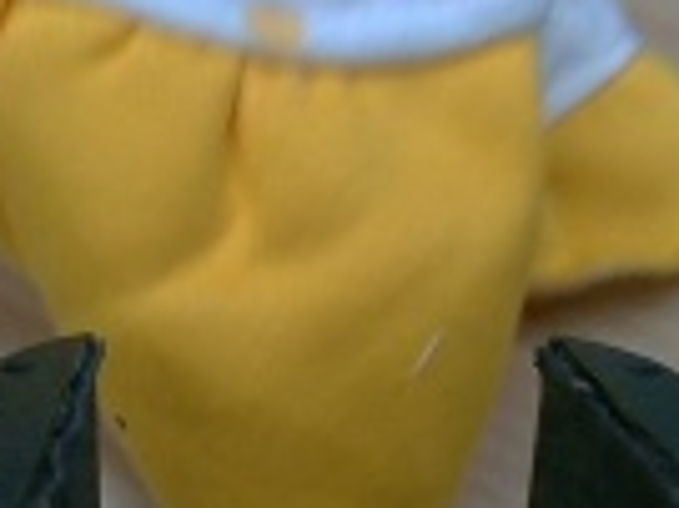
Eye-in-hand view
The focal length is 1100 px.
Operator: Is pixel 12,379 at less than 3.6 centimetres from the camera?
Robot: No
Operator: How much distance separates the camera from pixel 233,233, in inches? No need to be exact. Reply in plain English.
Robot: Seen from the camera, pixel 233,233 lies at a depth of 5 inches.
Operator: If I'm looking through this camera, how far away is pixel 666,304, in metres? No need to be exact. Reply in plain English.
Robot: Pixel 666,304 is at a depth of 0.17 metres.
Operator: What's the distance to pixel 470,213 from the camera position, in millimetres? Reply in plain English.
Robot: Measured from the camera, pixel 470,213 is 121 millimetres away.
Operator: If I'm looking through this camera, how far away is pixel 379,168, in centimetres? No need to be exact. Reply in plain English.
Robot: The z-distance from the camera to pixel 379,168 is 13 centimetres.
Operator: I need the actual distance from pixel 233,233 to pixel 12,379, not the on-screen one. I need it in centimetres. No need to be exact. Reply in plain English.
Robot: The 3D distance between pixel 233,233 and pixel 12,379 comes to 4 centimetres.
